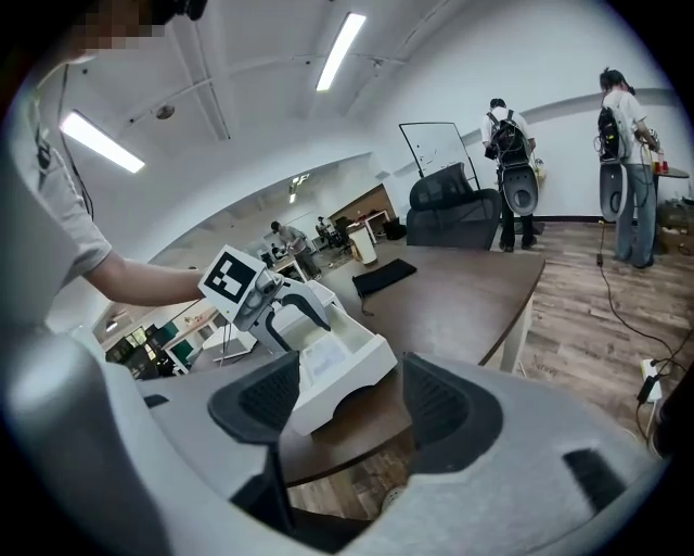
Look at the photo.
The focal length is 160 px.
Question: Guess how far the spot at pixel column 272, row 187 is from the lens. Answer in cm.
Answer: Somewhere near 278.2 centimetres.

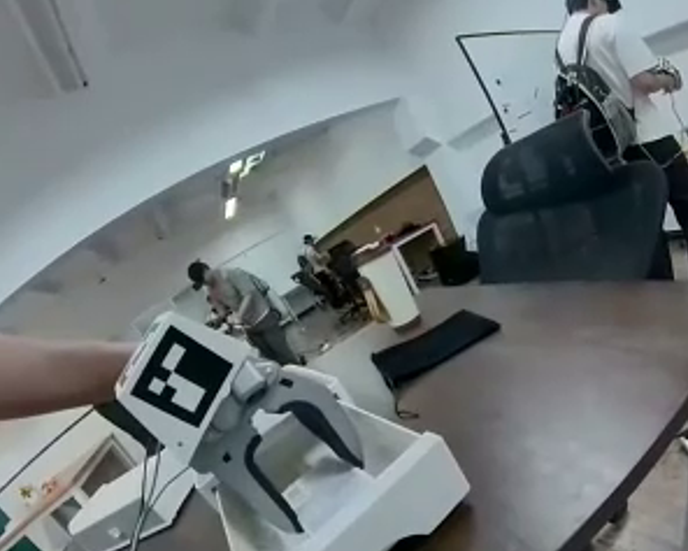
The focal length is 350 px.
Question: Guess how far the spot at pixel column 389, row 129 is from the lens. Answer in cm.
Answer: Somewhere near 423.8 centimetres.

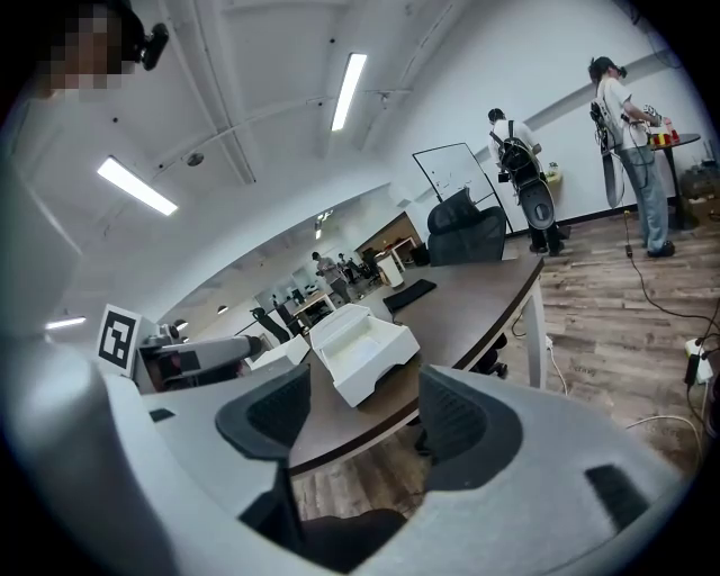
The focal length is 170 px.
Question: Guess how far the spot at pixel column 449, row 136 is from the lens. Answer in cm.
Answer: Somewhere near 205.3 centimetres.

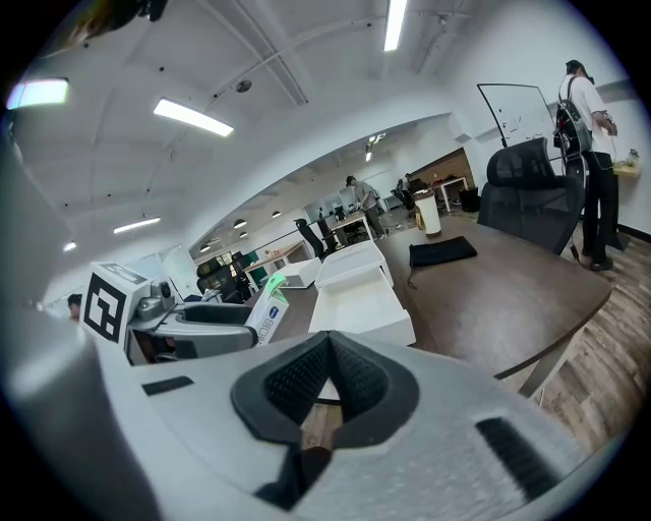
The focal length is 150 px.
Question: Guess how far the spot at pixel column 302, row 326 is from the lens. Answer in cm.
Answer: Somewhere near 39.5 centimetres.

